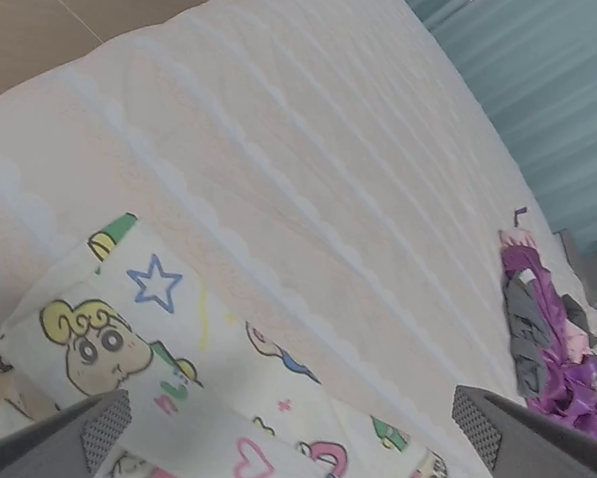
further back: point (x=233, y=23) or point (x=319, y=61): point (x=319, y=61)
real distance point (x=350, y=249) to point (x=422, y=82): 54.2 cm
camera-to-point (x=422, y=82) distance: 66.4 cm
foreground pick, point (x=28, y=225) vs point (x=273, y=127): point (x=28, y=225)
point (x=273, y=127) distance from point (x=319, y=61): 16.6 cm
